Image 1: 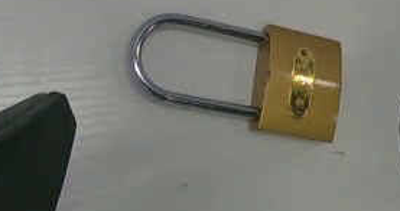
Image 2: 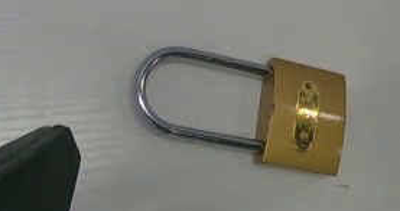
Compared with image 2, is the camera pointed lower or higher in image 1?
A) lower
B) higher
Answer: A
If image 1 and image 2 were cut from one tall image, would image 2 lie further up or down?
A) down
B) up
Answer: B
